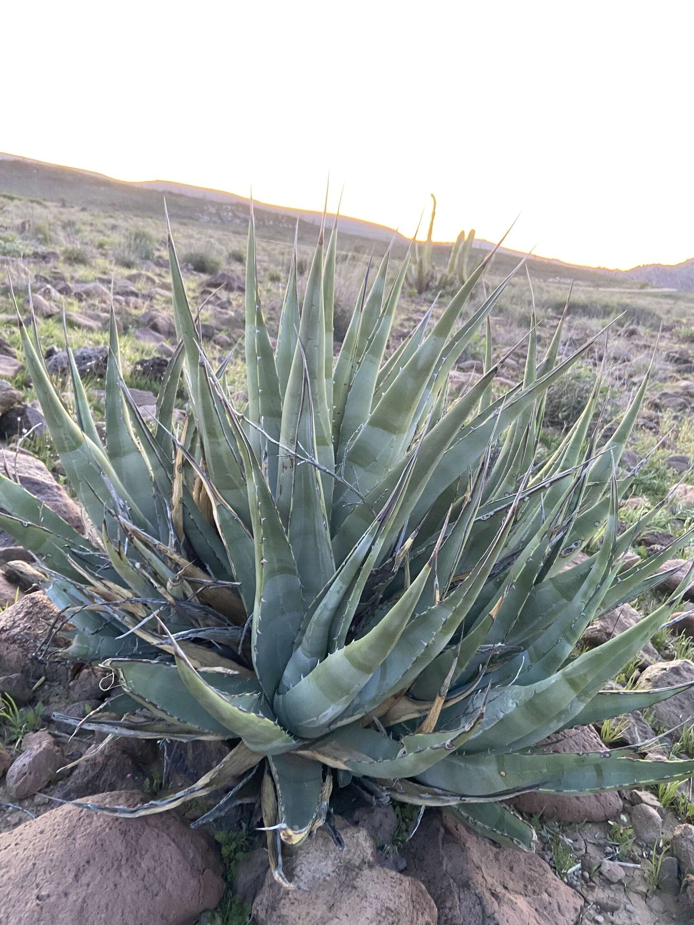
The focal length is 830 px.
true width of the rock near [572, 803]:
4.8in
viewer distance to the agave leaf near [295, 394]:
32.2in
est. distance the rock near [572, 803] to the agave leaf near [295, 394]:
22.6in
